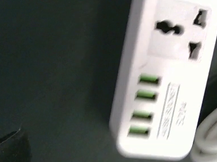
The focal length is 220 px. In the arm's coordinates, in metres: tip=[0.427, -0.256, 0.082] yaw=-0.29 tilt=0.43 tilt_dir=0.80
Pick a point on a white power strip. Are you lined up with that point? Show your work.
White power strip: at (174, 45)
Going straight down, the gripper lands at: (119, 121)
Gap right in the image ≈ 0.031 m
Gap up in the image ≈ 0.043 m
Image right, in the arm's axes = (cos(yaw), sin(yaw)) = (cos(-0.29), sin(-0.29)) = (0.958, -0.286)
Image up, in the arm's axes = (-sin(yaw), cos(yaw)) = (0.286, 0.958)
Move = gap right × image right + gap up × image up = 0.031 × (0.958, -0.286) + 0.043 × (0.286, 0.958) = (0.042, 0.032) m
Goal = tip + move = (0.427, -0.256) + (0.042, 0.032) = (0.469, -0.224) m
Length of the move = √(0.042² + 0.032²) = 0.053 m
Lined up (within 0.02 m)? 0.053 ≥ 0.02, so no
